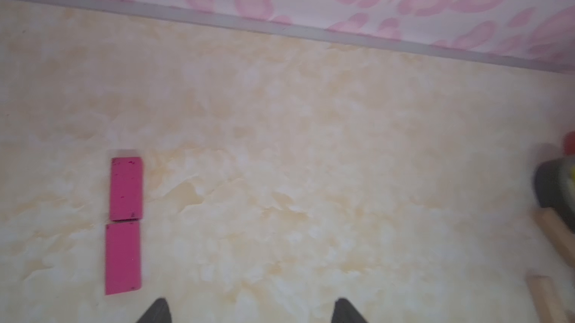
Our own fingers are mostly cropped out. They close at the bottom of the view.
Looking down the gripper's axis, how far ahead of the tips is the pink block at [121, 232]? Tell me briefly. Roughly 5.1 in.
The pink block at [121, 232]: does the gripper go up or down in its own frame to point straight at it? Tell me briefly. It's down in the gripper's frame.
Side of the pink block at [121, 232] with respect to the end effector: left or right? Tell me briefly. Left.
